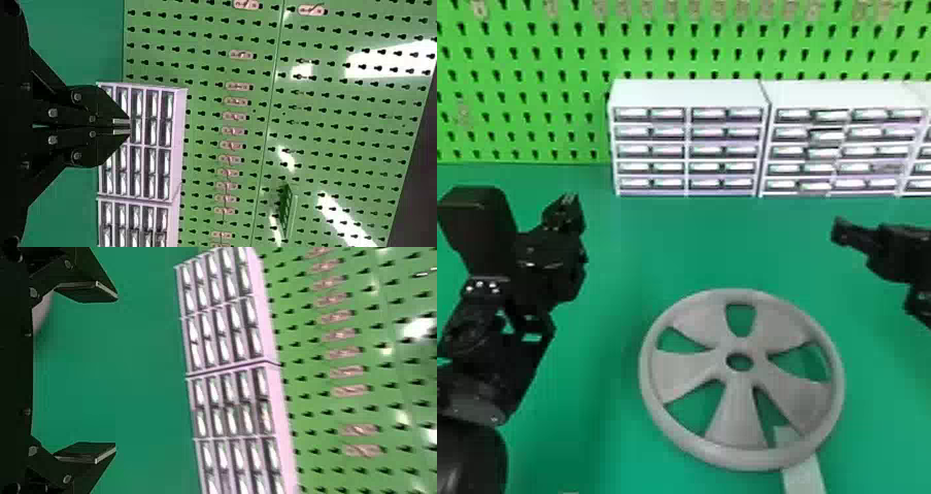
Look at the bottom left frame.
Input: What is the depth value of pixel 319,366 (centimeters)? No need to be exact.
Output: 60 cm
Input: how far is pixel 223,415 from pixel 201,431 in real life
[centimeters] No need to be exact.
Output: 7 cm
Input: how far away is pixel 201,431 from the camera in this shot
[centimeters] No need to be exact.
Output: 57 cm
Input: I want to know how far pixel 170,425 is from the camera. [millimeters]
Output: 519 mm
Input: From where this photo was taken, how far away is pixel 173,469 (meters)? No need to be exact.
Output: 0.50 m
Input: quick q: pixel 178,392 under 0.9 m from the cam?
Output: yep
